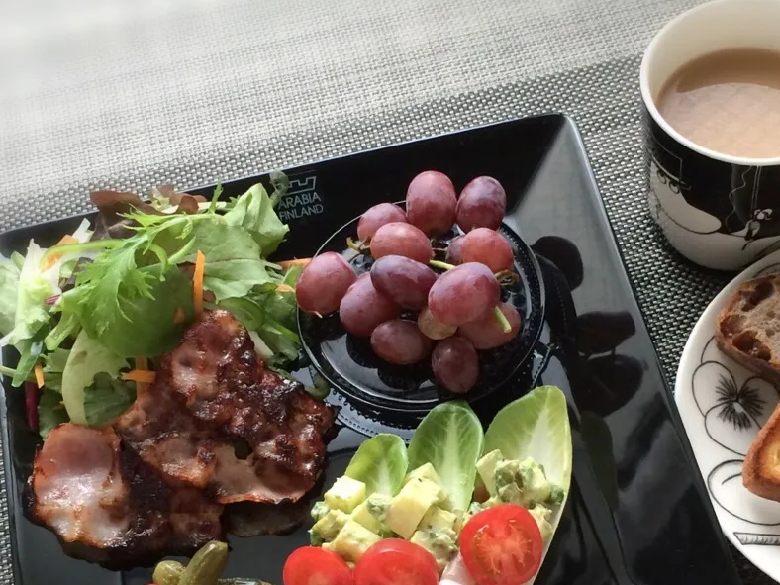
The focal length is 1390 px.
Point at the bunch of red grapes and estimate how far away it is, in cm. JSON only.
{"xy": [424, 280], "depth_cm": 50.4}
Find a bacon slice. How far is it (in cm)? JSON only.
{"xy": [227, 420], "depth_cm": 51.0}
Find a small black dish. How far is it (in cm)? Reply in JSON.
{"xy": [416, 379], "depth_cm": 52.5}
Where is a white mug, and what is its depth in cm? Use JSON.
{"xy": [765, 187], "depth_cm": 49.7}
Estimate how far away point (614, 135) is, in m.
0.60
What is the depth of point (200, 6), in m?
0.67
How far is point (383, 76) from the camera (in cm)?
63.8
